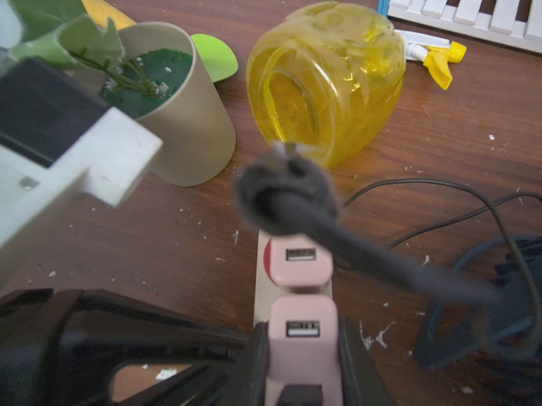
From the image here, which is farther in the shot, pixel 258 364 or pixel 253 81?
pixel 253 81

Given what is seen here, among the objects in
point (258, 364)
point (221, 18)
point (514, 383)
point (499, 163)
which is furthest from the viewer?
point (221, 18)

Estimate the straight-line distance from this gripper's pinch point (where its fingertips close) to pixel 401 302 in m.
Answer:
0.08

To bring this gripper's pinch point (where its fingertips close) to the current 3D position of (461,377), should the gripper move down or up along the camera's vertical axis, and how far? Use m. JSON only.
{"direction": "down", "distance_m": 0.039}

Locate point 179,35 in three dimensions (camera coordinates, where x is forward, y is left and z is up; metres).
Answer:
(0.147, 0.054, 0.096)

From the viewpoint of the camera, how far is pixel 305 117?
0.12 meters

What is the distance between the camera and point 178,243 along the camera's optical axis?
17.3 centimetres

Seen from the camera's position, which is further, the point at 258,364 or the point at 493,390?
the point at 493,390

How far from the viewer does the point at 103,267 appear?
0.18 metres

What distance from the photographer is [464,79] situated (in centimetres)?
17.2

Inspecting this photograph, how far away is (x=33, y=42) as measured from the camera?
10.3cm

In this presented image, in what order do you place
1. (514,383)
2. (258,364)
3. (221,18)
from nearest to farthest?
1. (258,364)
2. (514,383)
3. (221,18)

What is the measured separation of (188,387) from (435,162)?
7.54 inches

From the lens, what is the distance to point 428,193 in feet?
0.49

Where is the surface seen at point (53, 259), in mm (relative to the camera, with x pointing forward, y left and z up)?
(189, 159, -39)

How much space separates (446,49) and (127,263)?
0.29 m

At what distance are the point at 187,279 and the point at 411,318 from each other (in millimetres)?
146

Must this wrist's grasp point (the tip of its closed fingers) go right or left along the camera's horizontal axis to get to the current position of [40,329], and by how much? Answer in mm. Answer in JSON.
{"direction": "left", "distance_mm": 70}

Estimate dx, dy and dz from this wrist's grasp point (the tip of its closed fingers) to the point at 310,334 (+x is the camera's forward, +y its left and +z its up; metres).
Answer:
(-0.024, 0.000, 0.013)

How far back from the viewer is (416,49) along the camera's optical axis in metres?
0.18

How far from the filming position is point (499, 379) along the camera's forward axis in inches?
4.26

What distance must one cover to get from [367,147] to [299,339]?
0.14 meters

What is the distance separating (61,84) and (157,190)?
10.7 cm

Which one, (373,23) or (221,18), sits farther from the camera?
(221,18)

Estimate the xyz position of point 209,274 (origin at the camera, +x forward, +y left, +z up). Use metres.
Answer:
(0.161, 0.040, -0.046)

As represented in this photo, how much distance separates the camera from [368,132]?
13.4 centimetres

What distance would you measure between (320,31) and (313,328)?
11.9cm
